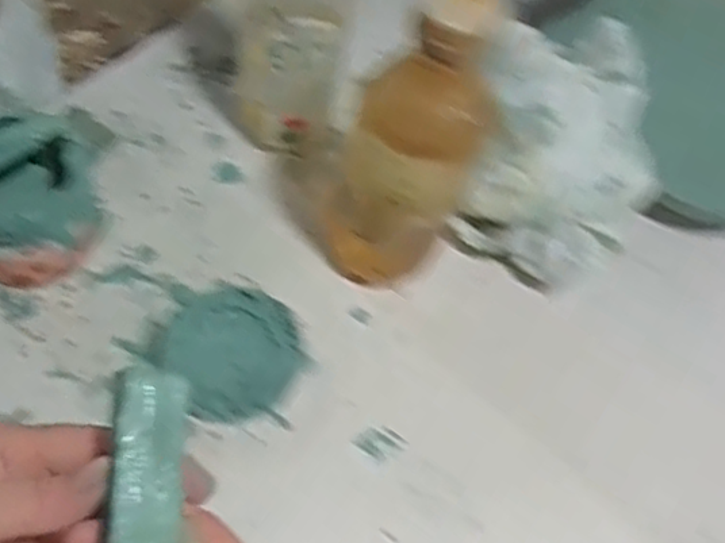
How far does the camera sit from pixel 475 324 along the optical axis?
1.877ft

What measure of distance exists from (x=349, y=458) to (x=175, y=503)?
21.1 centimetres

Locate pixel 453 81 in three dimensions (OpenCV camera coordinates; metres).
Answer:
(0.043, -0.091, 0.441)

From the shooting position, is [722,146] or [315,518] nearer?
[315,518]

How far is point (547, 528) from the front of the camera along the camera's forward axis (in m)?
0.511

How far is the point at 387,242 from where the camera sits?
521 mm

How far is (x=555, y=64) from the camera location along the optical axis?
1.899 feet

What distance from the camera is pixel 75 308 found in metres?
0.527

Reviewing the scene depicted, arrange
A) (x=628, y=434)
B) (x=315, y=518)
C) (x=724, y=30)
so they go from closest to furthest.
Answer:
(x=315, y=518), (x=628, y=434), (x=724, y=30)

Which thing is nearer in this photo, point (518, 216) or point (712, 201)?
point (518, 216)

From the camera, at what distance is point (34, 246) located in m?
0.499

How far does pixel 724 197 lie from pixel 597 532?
0.317 meters

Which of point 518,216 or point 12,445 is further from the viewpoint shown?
point 518,216

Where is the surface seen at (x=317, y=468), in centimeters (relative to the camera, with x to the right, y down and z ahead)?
(-2.6, 11.0, 50.0)

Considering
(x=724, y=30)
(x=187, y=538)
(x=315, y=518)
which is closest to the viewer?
(x=187, y=538)

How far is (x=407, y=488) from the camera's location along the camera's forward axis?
510 mm

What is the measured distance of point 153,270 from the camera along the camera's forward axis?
0.557 meters

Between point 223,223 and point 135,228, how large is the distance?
5.9cm

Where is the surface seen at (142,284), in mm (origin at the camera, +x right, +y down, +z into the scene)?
(-136, 8, 547)

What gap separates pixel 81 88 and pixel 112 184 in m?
0.112

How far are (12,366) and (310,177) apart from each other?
0.751 ft

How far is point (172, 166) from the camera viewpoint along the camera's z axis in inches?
23.42

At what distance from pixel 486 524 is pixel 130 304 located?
243mm
